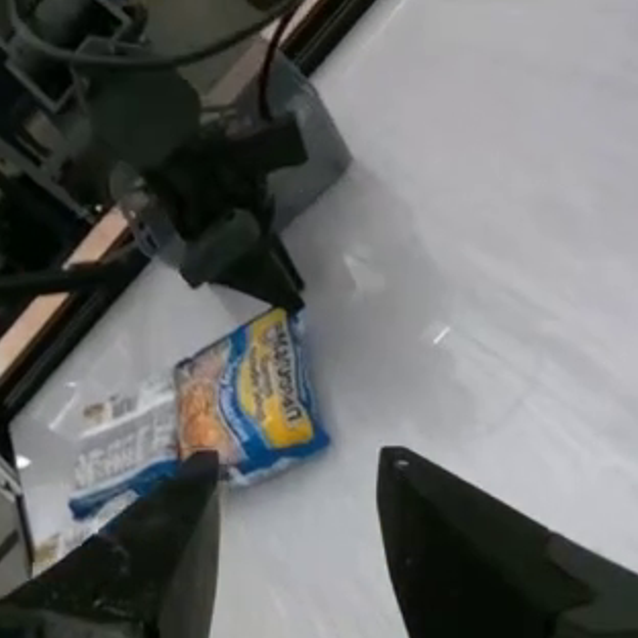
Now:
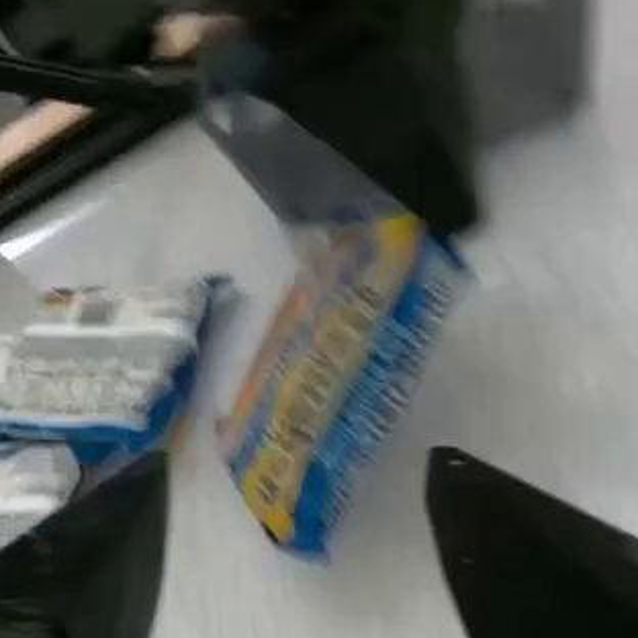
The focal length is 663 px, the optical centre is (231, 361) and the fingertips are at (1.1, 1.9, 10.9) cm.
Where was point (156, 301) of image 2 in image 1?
[159, 384]
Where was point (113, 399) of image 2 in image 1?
[152, 448]
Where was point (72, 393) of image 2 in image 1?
[124, 458]
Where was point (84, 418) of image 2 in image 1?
[137, 468]
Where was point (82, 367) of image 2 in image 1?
[126, 441]
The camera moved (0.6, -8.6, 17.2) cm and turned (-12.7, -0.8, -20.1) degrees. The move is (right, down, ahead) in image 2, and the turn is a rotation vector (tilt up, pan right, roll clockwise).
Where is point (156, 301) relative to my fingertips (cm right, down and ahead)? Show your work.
Same point in image 1: (159, 384)
Lens distortion: small
Without the rotation = (159, 384) rotated by (12.7, 0.8, 20.1) degrees = (189, 213)
Parallax in y = 213 - 301 = -88 px
Pixels from centre = 213 - 361 = -148 px
Depth = (focal length · move down - pixels from centre · move ahead) / parallax = (663 · (-8.6) - (-148) · 17.2) / (-88) = (-5701.8 - (-2545.6)) / (-88) = -3156.2 / (-88) = 35.9 cm
Right of the camera = (x - centre x) · depth / focal length = (156 - 231) · 35.9 / 663 = -4.1 cm
Down from the camera = (y - centre y) · depth / focal length = (301 - 361) · 35.9 / 663 = -3.2 cm
Offset = (right, down, depth) - fingertips = (-4.1, -3.2, 35.9) - (1.1, 1.9, 10.9) = (-5.2, -5.1, 25.0) cm
Would closing now pinch that exact spot? no
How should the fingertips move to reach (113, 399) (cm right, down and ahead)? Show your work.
Same point in image 1: (152, 448)
Lens distortion: small
Without the rotation = (152, 448) rotated by (12.7, 0.8, 20.1) degrees = (162, 273)
Parallax in y = 273 - 399 = -126 px
Pixels from centre = 273 - 361 = -88 px
Depth = (focal length · move down - pixels from centre · move ahead) / parallax = (663 · (-8.6) - (-88) · 17.2) / (-126) = (-5701.8 - (-1513.6)) / (-126) = -4188.2 / (-126) = 33.2 cm
Right of the camera = (x - centre x) · depth / focal length = (113 - 231) · 33.2 / 663 = -5.9 cm
Down from the camera = (y - centre y) · depth / focal length = (399 - 361) · 33.2 / 663 = 1.9 cm
Offset = (right, down, depth) - fingertips = (-5.9, 1.9, 33.2) - (1.1, 1.9, 10.9) = (-7.0, 0.0, 22.3) cm
Would closing now pinch that exact spot? no
